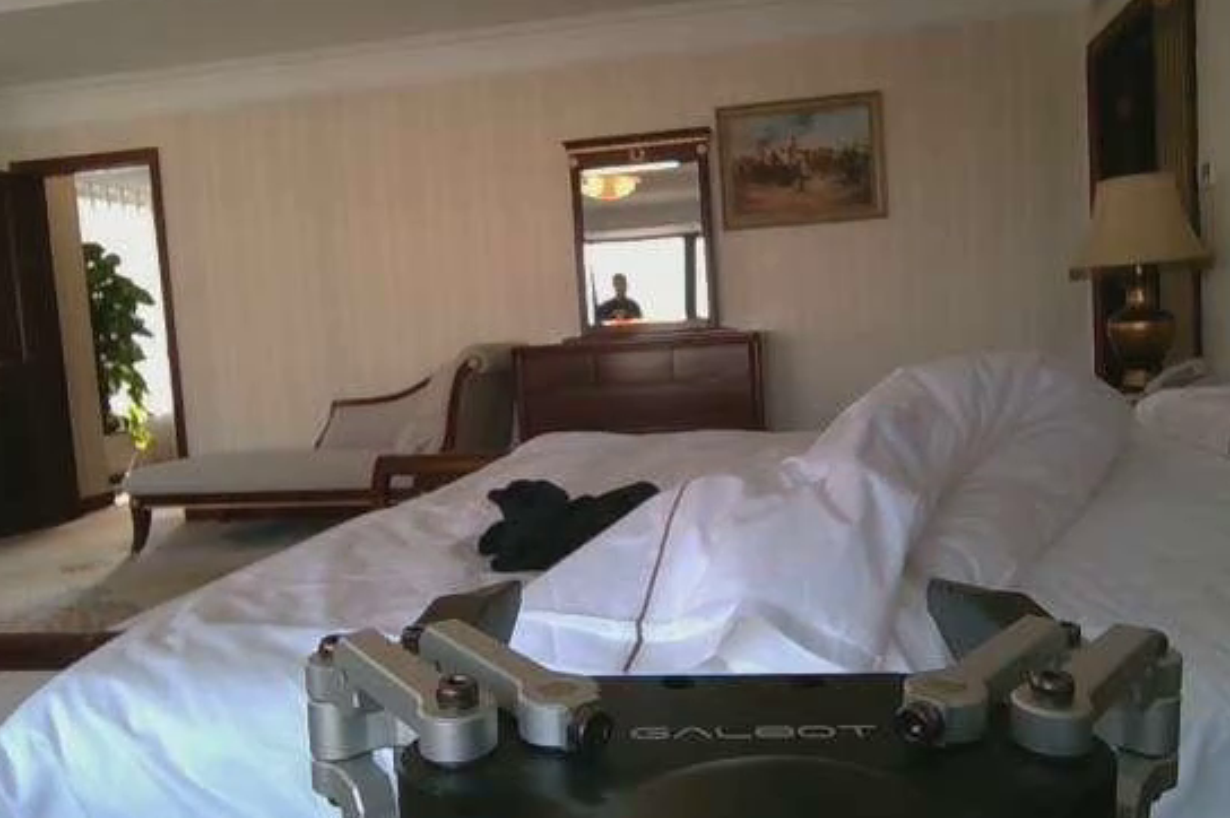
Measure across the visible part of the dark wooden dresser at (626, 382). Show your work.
Physical size: about 112.7 cm
Opposite edges: (517, 387), (761, 378)
Size in the image = sqrt((761 - 517)^2 + (387 - 378)^2) = 244 px
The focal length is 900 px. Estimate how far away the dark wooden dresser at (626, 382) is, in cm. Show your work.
Depth = focal length * physical size / size in the image = 900 * 112.7 / 244 = 415.7 cm
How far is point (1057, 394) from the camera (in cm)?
138.6
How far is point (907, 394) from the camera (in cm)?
107.8
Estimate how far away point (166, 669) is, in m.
0.93
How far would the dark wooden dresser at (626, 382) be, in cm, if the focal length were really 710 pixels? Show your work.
Depth = focal length * physical size / size in the image = 710 * 112.7 / 244 = 327.9 cm
